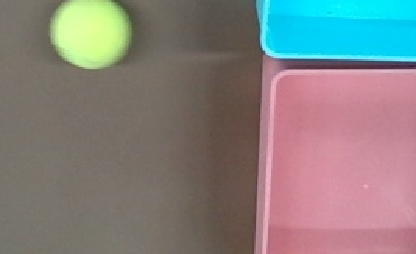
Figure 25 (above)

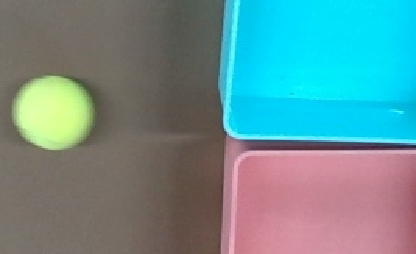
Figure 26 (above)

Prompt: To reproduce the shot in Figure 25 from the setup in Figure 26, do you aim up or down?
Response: down

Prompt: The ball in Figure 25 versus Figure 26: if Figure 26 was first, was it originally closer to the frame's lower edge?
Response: yes

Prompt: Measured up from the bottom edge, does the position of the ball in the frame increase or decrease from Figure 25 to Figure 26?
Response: decrease

